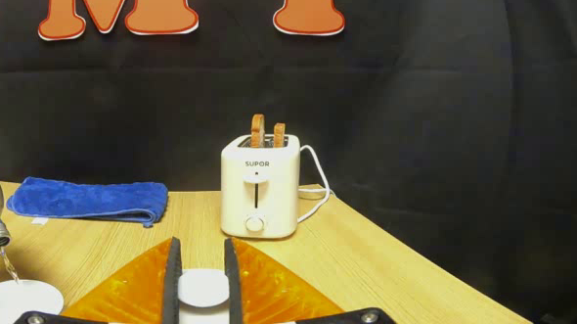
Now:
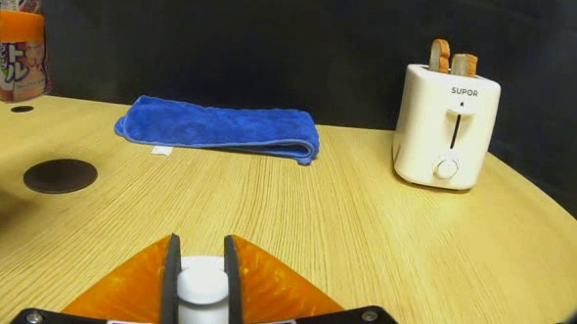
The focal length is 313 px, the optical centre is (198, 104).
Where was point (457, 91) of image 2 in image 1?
[250, 164]
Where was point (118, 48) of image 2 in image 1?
[6, 135]
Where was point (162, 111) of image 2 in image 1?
[42, 190]
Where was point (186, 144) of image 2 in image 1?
[58, 215]
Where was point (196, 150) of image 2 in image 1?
[65, 220]
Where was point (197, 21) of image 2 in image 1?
[62, 112]
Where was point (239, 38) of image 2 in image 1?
[96, 126]
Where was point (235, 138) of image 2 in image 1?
[94, 210]
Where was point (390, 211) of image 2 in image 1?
[205, 260]
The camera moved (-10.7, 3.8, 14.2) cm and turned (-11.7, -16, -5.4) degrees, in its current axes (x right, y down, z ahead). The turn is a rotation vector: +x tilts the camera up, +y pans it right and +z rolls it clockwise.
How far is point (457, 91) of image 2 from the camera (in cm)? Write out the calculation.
Same point in image 1: (250, 164)
Lens distortion: too large to triangulate
Depth: about 27.1 cm
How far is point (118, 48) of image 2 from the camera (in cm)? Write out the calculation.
Same point in image 1: (6, 135)
Lens distortion: too large to triangulate
Depth: about 66.0 cm
